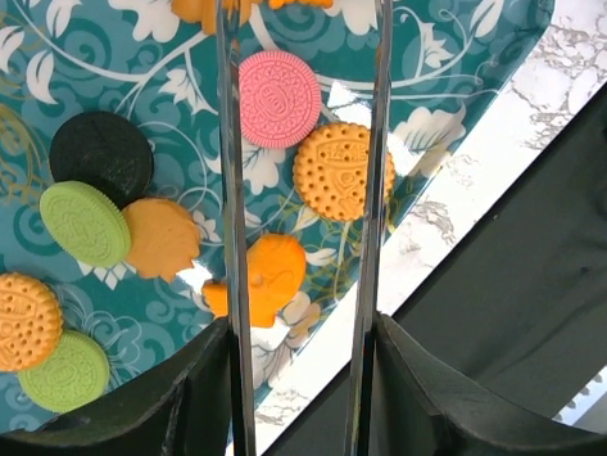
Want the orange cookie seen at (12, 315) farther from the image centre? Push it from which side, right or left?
right
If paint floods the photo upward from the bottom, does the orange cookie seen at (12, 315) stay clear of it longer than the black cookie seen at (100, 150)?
no
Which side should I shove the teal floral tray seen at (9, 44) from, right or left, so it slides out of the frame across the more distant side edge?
left
